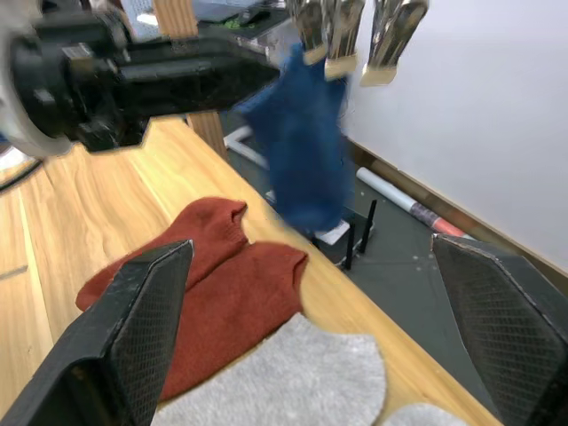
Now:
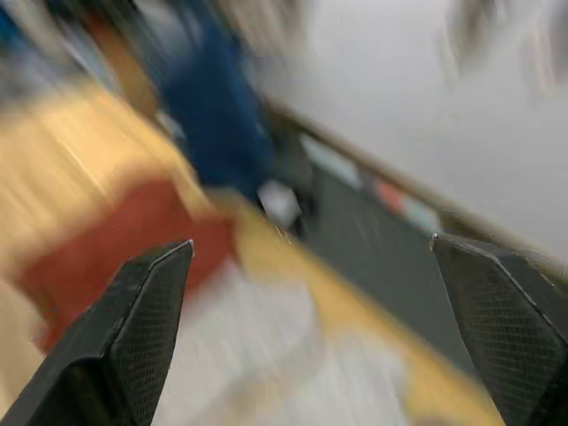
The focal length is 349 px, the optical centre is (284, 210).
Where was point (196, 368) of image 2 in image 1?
[245, 409]
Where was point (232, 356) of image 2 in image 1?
[283, 400]
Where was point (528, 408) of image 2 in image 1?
on the gripper
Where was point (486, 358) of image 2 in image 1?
on the gripper
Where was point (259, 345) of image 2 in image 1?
[312, 391]
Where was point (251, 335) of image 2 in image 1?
[304, 378]
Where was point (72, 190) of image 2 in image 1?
[132, 205]
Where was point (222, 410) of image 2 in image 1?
out of view
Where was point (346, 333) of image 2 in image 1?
[408, 388]
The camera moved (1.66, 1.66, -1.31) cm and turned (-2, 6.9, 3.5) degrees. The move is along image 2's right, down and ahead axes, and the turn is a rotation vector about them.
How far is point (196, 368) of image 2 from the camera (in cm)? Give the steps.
In image 1: (245, 409)
Lens distortion: small
Without the rotation = (245, 409) rotated by (2, -6.9, -3.5) degrees = (215, 400)
Shift in y = 400 − 368 = 32 px
Pixels from centre = 400 − 210 = 190 px
Depth = (focal length × move down − pixels from centre × move ahead) / shift = (349 × 1.66 − 190 × (-1.31)) / 32 = (579.34 − (-248.9)) / 32 = 828.24 / 32 = 25.9 cm
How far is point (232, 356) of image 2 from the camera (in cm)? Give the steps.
In image 1: (283, 400)
Lens distortion: small
Without the rotation = (283, 400) rotated by (2, -6.9, -3.5) degrees = (252, 386)
Shift in y = 386 − 356 = 30 px
Pixels from centre = 386 − 210 = 176 px
Depth = (focal length × move down − pixels from centre × move ahead) / shift = (349 × 1.66 − 176 × (-1.31)) / 30 = (579.34 − (-230.56)) / 30 = 809.9 / 30 = 27.0 cm
